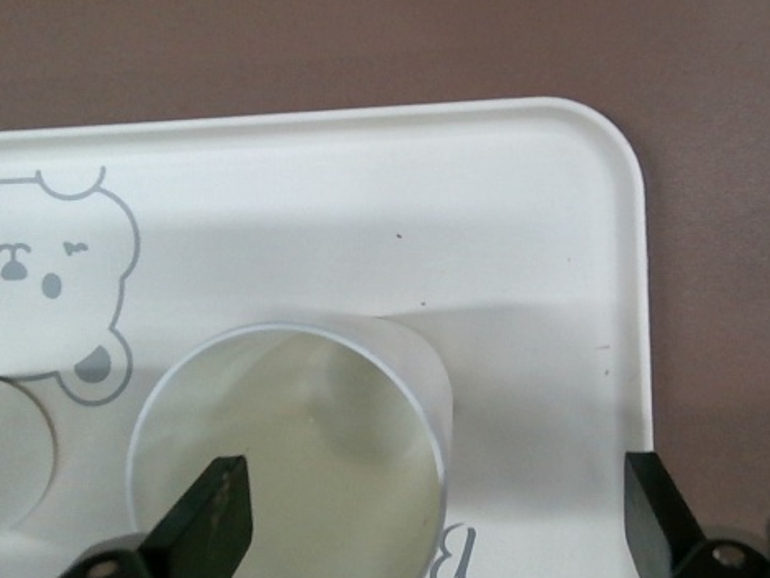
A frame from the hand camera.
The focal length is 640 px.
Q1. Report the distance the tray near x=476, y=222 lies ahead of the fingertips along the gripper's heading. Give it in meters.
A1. 0.069 m.

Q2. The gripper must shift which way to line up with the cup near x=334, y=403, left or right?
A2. Left.

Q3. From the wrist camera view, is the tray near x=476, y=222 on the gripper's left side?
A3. No.

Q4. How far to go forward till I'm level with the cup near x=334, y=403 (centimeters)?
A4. 6.4 cm.

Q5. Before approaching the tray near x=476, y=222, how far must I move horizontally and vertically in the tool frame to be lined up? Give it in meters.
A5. Right: 0.011 m; up: 0.056 m.

